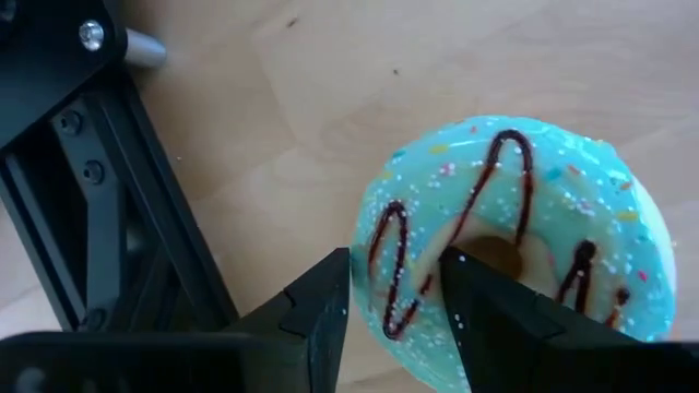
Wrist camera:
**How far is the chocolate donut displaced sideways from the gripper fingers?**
30 millimetres right

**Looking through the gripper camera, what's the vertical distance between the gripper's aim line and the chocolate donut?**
28 millimetres up

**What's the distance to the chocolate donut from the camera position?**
approximately 88 millimetres

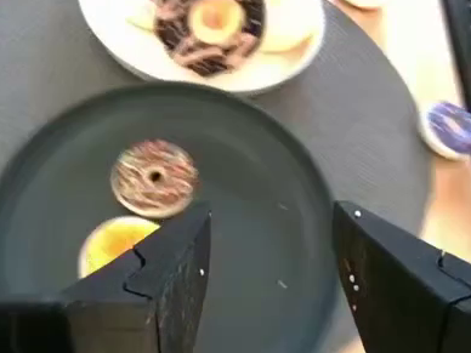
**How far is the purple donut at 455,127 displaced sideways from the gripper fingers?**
169 millimetres right

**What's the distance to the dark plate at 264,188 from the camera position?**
approximately 258 millimetres

